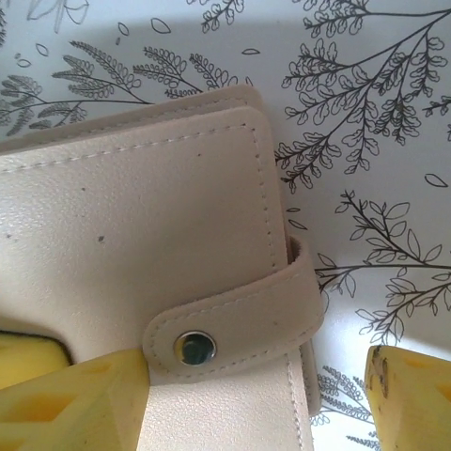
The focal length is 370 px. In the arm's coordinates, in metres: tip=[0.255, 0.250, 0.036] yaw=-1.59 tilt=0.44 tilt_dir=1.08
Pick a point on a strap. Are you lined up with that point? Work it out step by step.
Strap: at (231, 315)
Spot straight below the gripper: (257, 364)
Offset right in the image ≈ -0.004 m
Offset up in the image ≈ 0.016 m
Image right, in the arm's axes = (cos(yaw), sin(yaw)) = (cos(-1.59), sin(-1.59)) = (-0.019, -1.000)
Image up, in the arm's axes = (-sin(yaw), cos(yaw)) = (1.000, -0.019)
Move = offset right × image right + offset up × image up = -0.004 × (-0.019, -1.000) + 0.016 × (1.000, -0.019) = (0.016, 0.004) m
New position = tip + move = (0.255, 0.250) + (0.016, 0.004) = (0.271, 0.254) m
Length of the move = √(0.016² + 0.004²) = 0.016 m
Lined up (within 0.02 m)? 0.016 < 0.02, so yes
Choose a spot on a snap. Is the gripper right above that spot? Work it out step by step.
Snap: at (194, 348)
Spot straight below the gripper: (257, 364)
Offset right in the image ≈ -0.012 m
Offset up in the image ≈ 0.008 m
Image right, in the arm's axes = (cos(yaw), sin(yaw)) = (cos(-1.59), sin(-1.59)) = (-0.019, -1.000)
Image up, in the arm's axes = (-sin(yaw), cos(yaw)) = (1.000, -0.019)
Move = offset right × image right + offset up × image up = -0.012 × (-0.019, -1.000) + 0.008 × (1.000, -0.019) = (0.008, 0.012) m
New position = tip + move = (0.255, 0.250) + (0.008, 0.012) = (0.263, 0.262) m
Length of the move = √(0.008² + 0.012²) = 0.014 m
Lined up (within 0.02 m)? 0.014 < 0.02, so yes
